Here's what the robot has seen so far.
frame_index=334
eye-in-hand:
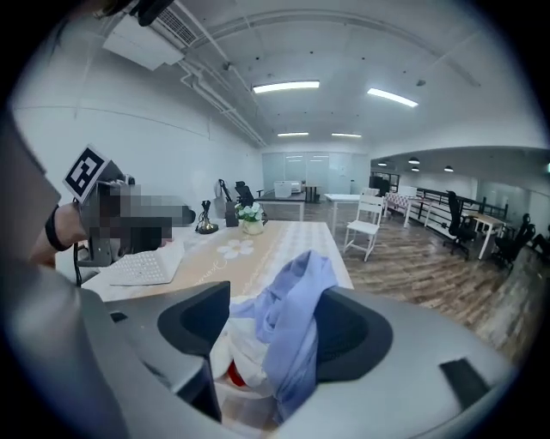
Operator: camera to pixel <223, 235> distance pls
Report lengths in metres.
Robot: I'd estimate 0.71 m.
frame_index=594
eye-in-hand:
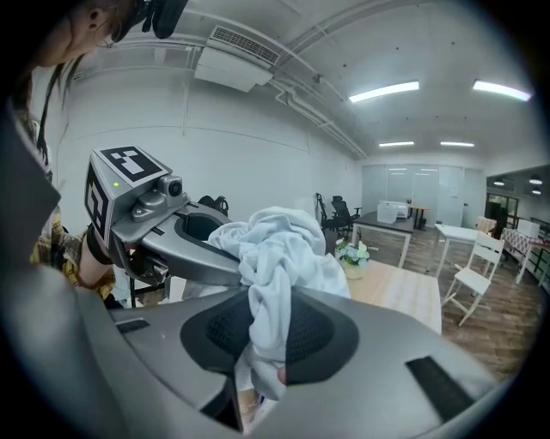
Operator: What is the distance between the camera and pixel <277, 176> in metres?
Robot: Somewhere near 2.30 m.
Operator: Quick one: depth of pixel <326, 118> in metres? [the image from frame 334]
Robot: 4.26 m, roughly.
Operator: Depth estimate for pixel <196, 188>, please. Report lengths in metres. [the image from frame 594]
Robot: 1.50 m or so.
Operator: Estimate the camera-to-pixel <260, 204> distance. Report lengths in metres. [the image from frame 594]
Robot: Maybe 2.14 m.
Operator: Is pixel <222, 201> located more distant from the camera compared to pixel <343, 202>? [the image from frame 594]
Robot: no
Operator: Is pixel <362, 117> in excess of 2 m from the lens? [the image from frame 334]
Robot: yes
